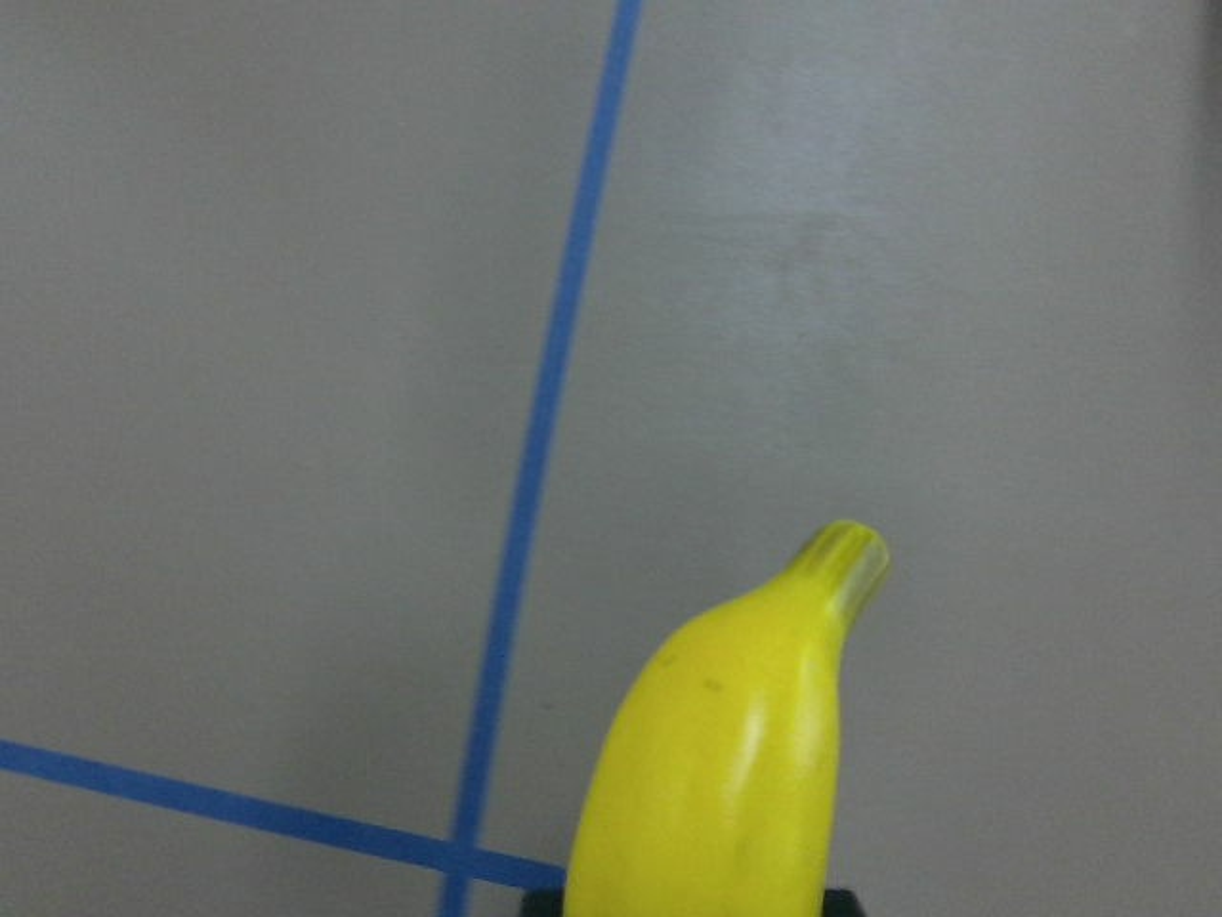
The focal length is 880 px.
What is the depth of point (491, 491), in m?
0.336
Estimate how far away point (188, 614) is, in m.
0.332
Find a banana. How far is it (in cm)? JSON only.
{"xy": [711, 801], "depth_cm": 14.5}
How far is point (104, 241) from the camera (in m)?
0.360
